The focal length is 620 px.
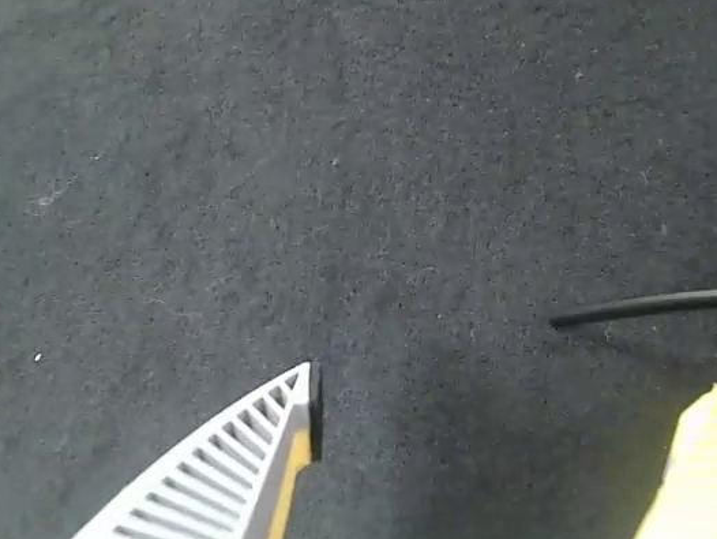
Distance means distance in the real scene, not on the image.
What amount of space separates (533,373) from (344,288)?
54 mm

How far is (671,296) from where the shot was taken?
0.154 meters

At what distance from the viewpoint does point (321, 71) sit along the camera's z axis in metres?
0.191

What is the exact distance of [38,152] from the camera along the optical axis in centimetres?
20.1

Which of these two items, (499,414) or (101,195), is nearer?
(499,414)

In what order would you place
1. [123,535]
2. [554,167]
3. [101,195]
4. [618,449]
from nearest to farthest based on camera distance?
[123,535], [618,449], [554,167], [101,195]

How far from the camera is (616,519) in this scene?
14.1 cm

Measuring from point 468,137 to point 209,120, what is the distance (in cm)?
8.0

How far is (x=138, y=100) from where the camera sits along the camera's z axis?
7.87 inches

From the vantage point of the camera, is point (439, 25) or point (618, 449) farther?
point (439, 25)

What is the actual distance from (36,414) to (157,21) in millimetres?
130

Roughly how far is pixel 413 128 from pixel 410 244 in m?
0.035

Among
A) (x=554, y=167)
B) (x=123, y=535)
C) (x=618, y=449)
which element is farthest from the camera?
(x=554, y=167)

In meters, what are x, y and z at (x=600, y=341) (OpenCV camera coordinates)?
(0.059, 0.018, 0.154)

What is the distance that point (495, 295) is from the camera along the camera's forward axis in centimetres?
16.1

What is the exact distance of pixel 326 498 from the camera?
0.154 meters

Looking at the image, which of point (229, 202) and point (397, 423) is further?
point (229, 202)

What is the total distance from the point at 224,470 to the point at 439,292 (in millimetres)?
84

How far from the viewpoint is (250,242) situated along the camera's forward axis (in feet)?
0.586

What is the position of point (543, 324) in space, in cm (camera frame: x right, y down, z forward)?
(4.6, 1.4, 15.7)

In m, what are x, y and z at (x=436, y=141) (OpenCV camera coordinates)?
(0.022, -0.036, 0.178)

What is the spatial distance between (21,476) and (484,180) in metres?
0.152

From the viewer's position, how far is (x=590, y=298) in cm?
15.7
